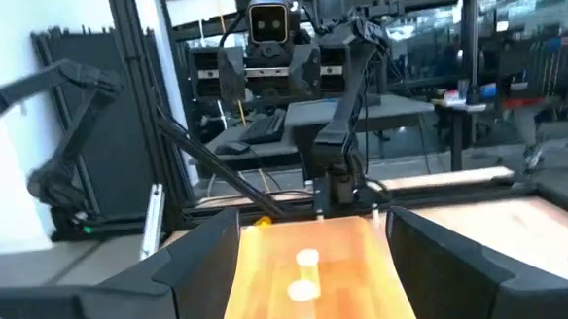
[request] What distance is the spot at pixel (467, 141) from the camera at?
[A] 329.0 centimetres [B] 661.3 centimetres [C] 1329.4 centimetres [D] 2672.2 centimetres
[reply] [A]
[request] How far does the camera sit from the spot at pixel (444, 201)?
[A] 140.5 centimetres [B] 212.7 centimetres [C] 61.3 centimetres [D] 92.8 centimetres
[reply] [C]
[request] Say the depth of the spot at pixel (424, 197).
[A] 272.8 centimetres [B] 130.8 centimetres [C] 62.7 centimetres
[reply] [C]
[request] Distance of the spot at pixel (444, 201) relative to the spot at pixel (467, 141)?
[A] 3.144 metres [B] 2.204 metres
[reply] [A]
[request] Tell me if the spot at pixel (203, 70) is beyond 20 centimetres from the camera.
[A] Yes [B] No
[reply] [A]
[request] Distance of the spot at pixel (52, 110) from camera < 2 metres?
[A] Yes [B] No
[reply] [B]
